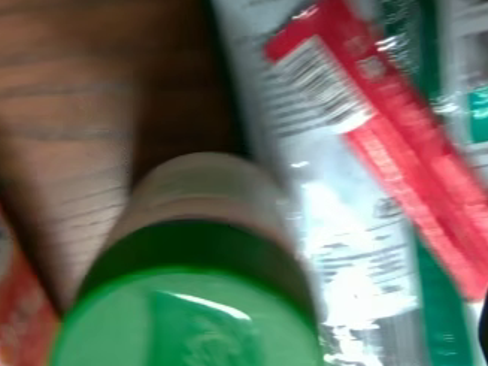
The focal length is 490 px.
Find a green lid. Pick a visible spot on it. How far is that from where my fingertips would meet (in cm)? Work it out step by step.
Where the fingertips would meet: at (222, 336), depth ~ 9.5 cm
Green lid: at (187, 353), depth ~ 9.8 cm
Ahead = object depth - fingertip depth = 9.8 - 9.5 = 0.3 cm
Right of the fingertips ~ -0.7 cm
Down from the fingertips ~ 0.5 cm
Total distance = sqrt(ahead**2 + right**2 + down**2) = sqrt(0.3**2 + (-0.7)**2 + 0.5**2) = 0.9 cm
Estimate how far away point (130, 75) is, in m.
0.17
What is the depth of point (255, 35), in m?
0.16
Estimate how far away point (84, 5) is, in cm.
16.6
